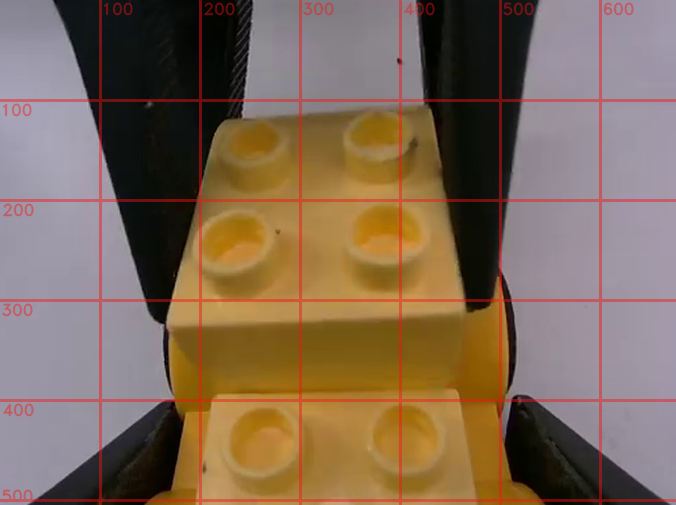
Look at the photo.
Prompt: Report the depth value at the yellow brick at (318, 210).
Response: 6.6 cm

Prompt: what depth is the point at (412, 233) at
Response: 6.1 cm

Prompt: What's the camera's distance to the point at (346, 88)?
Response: 18.7 cm

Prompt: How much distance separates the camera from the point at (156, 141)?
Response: 5.9 cm

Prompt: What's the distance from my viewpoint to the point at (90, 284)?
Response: 13.4 cm

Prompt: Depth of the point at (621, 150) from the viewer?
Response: 15.7 cm

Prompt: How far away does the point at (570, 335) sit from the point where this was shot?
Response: 11.6 cm

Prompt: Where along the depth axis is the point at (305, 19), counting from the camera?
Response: 22.5 cm

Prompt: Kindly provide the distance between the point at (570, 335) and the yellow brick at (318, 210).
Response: 7.8 cm

